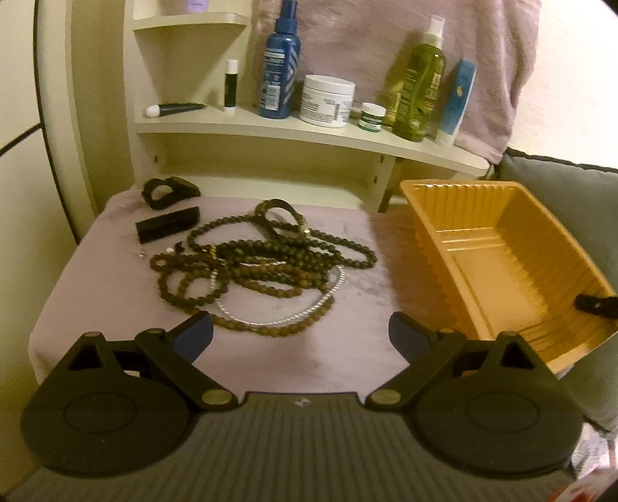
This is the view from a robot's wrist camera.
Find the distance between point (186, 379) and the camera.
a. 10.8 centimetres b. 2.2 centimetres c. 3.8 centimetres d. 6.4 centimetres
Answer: d
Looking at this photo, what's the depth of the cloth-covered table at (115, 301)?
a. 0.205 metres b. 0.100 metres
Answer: a
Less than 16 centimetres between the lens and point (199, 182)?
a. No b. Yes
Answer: a
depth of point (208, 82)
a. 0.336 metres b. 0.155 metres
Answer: a
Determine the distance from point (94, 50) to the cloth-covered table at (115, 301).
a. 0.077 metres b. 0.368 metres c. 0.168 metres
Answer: b
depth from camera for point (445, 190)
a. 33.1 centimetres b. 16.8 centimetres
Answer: a
